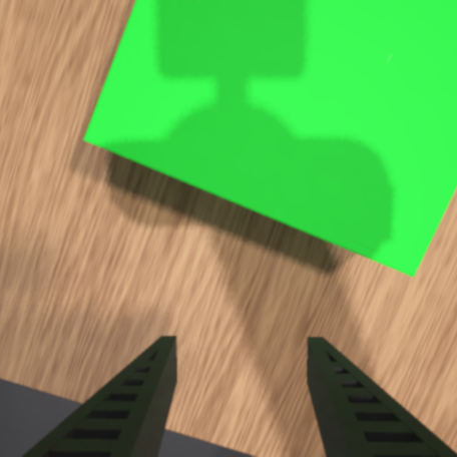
Prompt: Gripper aimed at the box at (319, 94), within 2 inches?
[1] Yes
[2] No
Response: 2

Prompt: hmm, the spot at pixel (39, 92)... left of my hand or right?
[1] left
[2] right
Response: 1

Prompt: Looking down the gripper's axis, how far ahead of the tips is the box at (319, 94)?
[1] 5 inches
[2] 3 inches
Response: 2

Prompt: How far does the arm still need to advance before the fingertips are even with the spot at pixel (39, 92)?
[1] 11 inches
[2] 21 inches
[3] 6 inches
Response: 3

Prompt: What planar move lines the claw up with the spot at pixel (247, 209), no forward motion?
[1] right: 0 inches; down: 1 inch
[2] right: 0 inches; up: 1 inch
Response: 2

Prompt: Depth to the spot at pixel (247, 209), please.
[1] 6 inches
[2] 11 inches
[3] 3 inches
[4] 20 inches
Response: 2

